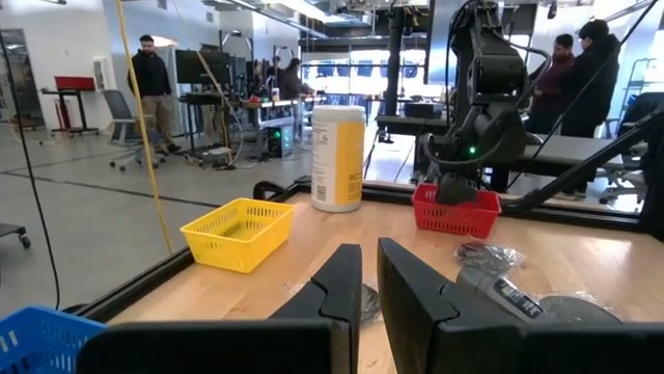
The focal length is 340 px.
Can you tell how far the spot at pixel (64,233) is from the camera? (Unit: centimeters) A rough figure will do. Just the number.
244

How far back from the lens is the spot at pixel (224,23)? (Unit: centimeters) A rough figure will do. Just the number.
478

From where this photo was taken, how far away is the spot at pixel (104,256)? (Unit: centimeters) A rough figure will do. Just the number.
213

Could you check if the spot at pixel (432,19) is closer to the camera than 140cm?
Yes

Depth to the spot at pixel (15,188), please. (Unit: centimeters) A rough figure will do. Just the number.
340

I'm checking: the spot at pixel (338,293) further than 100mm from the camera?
No

